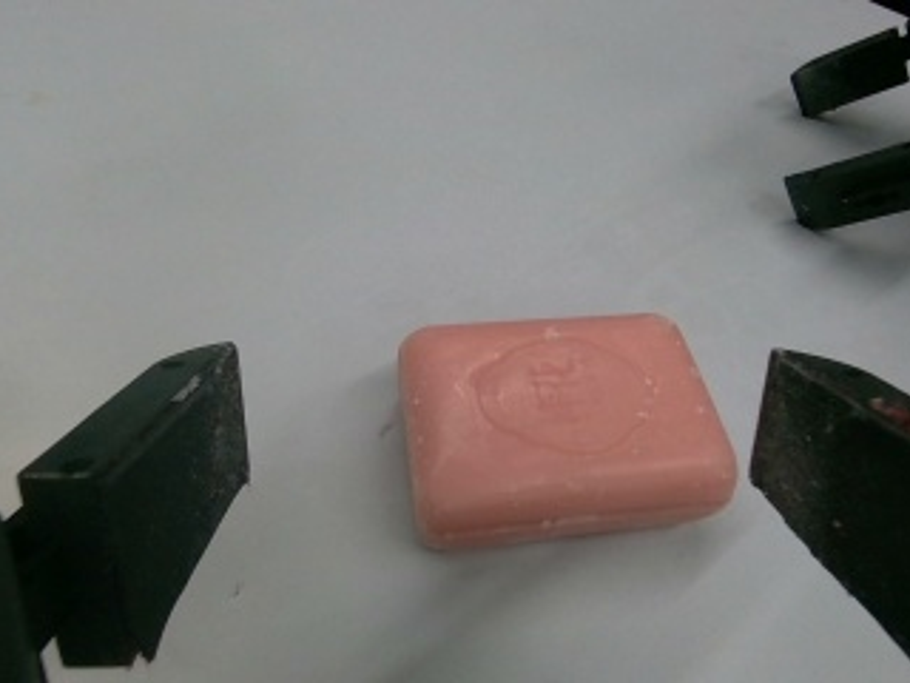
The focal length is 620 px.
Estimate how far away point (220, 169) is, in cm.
22.4
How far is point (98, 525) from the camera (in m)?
0.061
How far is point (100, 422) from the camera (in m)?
0.070
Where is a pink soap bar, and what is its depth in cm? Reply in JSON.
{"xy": [564, 433], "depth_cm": 13.9}
